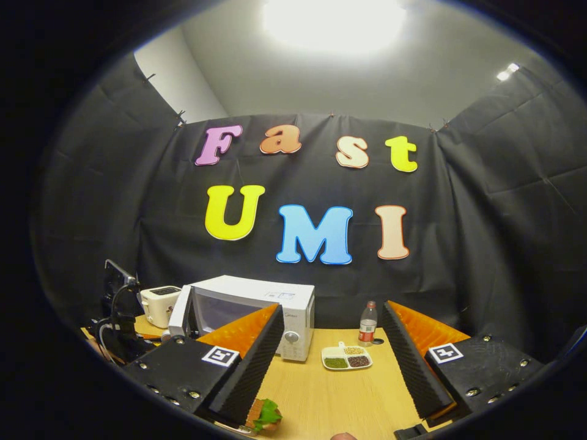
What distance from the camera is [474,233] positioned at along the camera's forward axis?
0.60m

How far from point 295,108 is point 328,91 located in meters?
0.52

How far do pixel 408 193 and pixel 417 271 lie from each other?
0.47 meters

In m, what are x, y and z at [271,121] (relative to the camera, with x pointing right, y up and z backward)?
(-0.160, 0.678, -1.068)

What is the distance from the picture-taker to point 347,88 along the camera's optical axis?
1.71m

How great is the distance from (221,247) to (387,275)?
0.84m

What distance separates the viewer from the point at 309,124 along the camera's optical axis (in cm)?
104.2

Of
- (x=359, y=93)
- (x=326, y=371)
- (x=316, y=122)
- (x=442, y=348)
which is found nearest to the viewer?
(x=442, y=348)

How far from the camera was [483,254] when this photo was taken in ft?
1.73

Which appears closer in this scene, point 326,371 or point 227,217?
point 326,371

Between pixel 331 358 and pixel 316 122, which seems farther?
pixel 316 122

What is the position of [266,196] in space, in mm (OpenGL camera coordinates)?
(-139, 133, -975)

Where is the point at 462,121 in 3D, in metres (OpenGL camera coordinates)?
(0.867, 0.628, -0.629)

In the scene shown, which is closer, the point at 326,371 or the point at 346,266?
the point at 326,371

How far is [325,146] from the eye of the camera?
39.43 inches

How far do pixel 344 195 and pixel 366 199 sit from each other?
0.374ft

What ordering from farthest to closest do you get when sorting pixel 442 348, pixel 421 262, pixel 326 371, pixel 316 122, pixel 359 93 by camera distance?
pixel 359 93, pixel 316 122, pixel 421 262, pixel 326 371, pixel 442 348

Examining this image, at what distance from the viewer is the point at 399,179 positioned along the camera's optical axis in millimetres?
920

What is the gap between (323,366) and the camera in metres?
0.45

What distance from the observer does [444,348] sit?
0.05 metres

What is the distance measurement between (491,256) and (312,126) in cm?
120.1

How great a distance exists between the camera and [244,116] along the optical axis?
110.4 centimetres

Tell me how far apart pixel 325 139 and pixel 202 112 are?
183.4 cm
